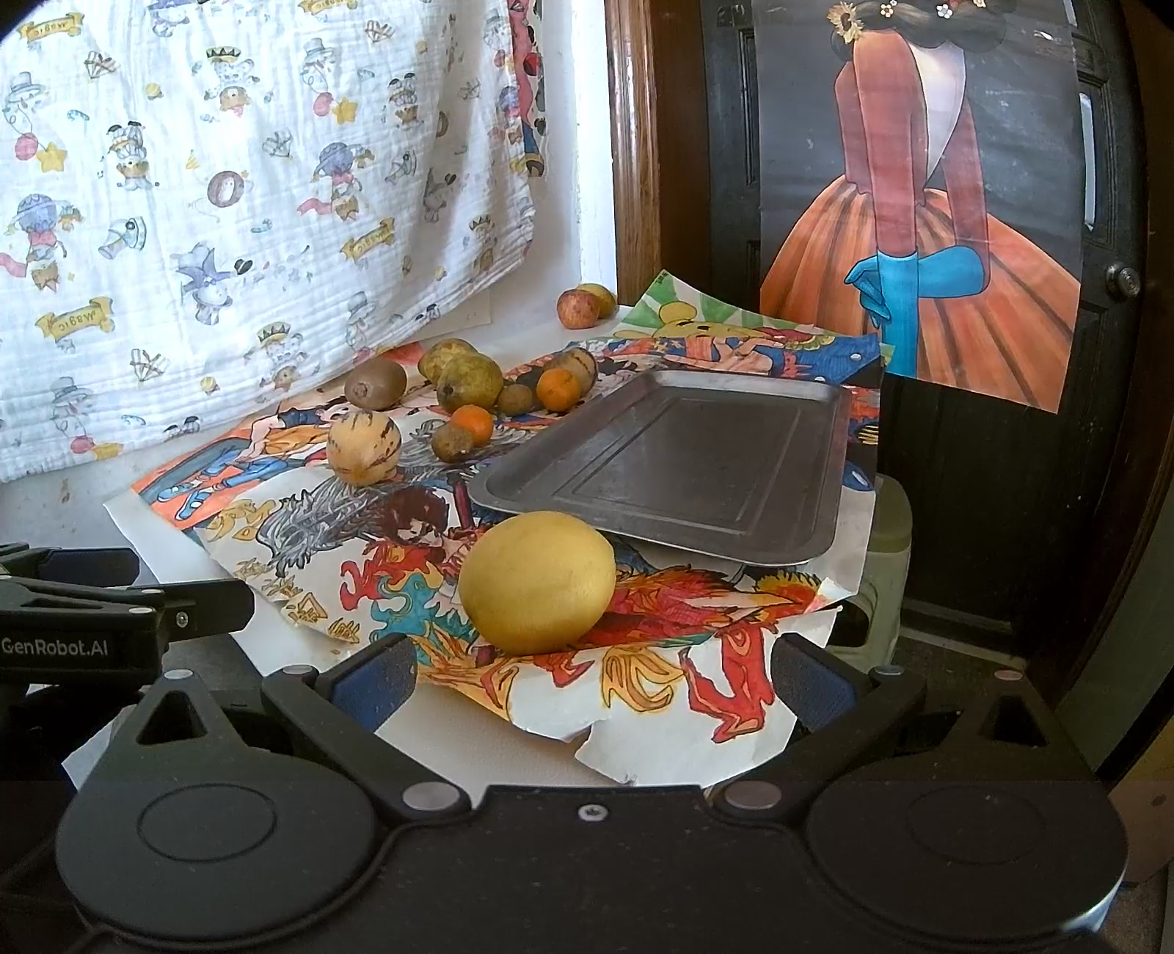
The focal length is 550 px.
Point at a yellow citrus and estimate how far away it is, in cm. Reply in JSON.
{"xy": [538, 582], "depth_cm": 19.3}
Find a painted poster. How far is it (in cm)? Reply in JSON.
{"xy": [940, 221], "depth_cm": 68.3}
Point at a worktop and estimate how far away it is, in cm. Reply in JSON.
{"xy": [456, 742], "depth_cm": 17.7}
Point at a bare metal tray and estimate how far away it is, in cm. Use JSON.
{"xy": [822, 470], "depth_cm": 31.5}
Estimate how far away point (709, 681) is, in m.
0.170
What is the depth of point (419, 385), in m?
0.554
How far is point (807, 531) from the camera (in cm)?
25.7
